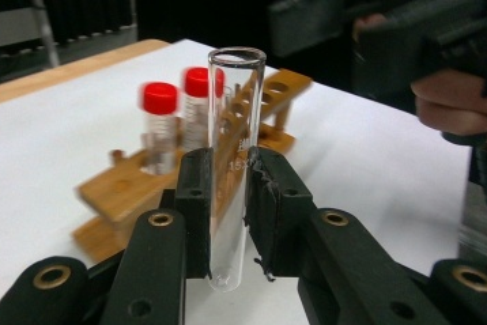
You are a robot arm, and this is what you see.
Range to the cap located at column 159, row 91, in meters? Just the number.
0.153
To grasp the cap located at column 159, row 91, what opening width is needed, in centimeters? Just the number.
1.8
